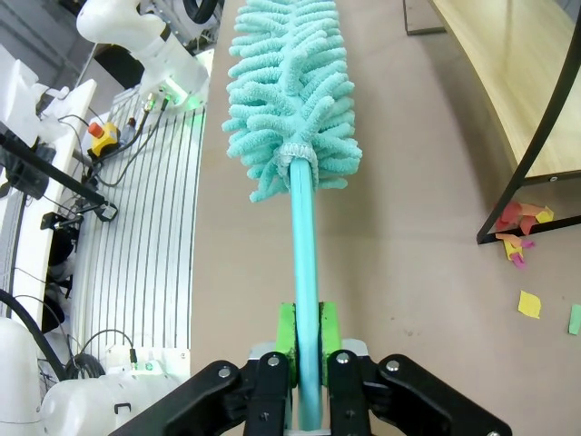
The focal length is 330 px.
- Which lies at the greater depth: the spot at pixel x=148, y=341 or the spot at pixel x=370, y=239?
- the spot at pixel x=148, y=341
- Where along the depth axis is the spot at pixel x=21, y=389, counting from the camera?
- 26.2 centimeters
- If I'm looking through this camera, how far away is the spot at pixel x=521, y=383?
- 25.6 centimeters
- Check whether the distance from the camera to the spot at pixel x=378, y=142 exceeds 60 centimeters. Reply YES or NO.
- NO
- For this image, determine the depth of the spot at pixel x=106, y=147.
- 92.4 centimeters
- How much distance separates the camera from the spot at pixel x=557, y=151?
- 17.8 centimeters
